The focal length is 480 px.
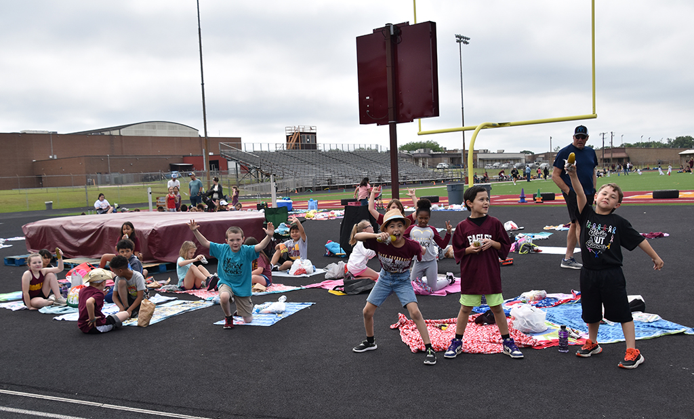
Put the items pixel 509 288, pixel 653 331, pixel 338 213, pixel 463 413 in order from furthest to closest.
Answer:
pixel 338 213 > pixel 509 288 > pixel 653 331 > pixel 463 413

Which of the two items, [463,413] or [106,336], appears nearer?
[463,413]

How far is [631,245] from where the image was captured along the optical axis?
13.7 feet

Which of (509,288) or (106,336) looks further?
(509,288)

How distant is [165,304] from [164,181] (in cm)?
4466

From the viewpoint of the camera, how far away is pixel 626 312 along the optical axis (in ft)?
13.7

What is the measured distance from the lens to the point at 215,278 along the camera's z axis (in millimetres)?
8320

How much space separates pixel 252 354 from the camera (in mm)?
5039

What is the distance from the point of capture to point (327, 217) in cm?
2055

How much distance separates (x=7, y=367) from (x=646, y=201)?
23085mm

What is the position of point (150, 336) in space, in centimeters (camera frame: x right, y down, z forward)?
(-239, 154, 585)

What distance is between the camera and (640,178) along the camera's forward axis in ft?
149

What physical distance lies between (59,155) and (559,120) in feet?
216

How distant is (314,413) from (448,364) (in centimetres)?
150

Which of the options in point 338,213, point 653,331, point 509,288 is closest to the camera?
point 653,331

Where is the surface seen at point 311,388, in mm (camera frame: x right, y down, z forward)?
(-304, 1531, 4109)

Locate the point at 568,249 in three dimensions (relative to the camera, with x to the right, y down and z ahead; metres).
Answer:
(3.77, 0.69, 8.20)

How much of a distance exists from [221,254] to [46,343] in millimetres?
2242

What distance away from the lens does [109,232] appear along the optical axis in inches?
438

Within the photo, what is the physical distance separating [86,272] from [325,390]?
6.73 m

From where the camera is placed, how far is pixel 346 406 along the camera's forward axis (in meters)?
3.75

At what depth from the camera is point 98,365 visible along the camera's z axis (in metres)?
4.89
